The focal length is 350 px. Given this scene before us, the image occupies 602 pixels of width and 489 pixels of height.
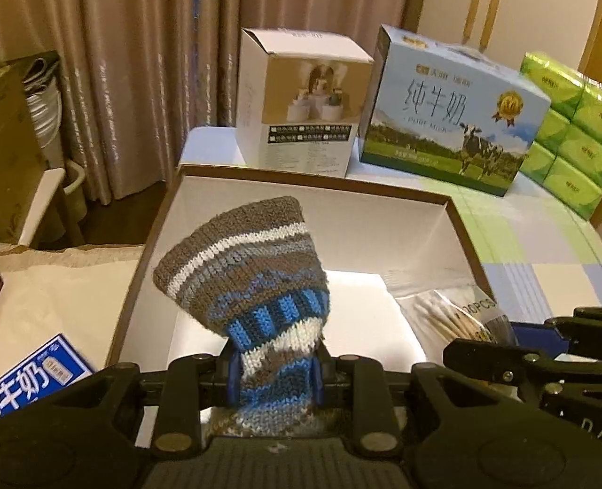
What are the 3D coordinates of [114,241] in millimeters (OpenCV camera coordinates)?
(-766, -18, 1303)

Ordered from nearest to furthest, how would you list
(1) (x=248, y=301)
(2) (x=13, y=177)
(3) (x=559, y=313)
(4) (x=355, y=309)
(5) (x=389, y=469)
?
1. (5) (x=389, y=469)
2. (1) (x=248, y=301)
3. (4) (x=355, y=309)
4. (3) (x=559, y=313)
5. (2) (x=13, y=177)

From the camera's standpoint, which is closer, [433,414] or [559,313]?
[433,414]

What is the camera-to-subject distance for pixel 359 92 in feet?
1.283

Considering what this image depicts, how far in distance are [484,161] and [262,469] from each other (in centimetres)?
56.5

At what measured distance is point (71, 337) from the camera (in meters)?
0.521

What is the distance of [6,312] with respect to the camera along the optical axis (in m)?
0.524

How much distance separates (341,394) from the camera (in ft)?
0.293

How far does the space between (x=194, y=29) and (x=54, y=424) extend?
130.7 cm

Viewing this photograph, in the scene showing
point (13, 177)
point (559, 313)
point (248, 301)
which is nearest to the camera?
point (248, 301)

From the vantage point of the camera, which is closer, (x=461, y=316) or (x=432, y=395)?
(x=432, y=395)

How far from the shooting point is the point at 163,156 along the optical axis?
1.438m

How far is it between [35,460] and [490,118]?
0.569 metres

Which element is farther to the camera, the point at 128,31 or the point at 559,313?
the point at 128,31

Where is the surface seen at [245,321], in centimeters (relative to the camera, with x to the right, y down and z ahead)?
(-1.9, 2.6, 11.5)

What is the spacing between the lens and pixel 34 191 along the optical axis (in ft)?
2.771

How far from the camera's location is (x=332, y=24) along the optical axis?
1.113 metres

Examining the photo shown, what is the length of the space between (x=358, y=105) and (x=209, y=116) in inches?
40.80

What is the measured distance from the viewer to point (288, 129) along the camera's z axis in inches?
15.75

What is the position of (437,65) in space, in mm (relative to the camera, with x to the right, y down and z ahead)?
(188, -242, 404)

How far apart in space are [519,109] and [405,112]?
7.21 inches

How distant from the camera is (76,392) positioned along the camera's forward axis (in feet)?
0.230

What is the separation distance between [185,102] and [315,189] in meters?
1.178
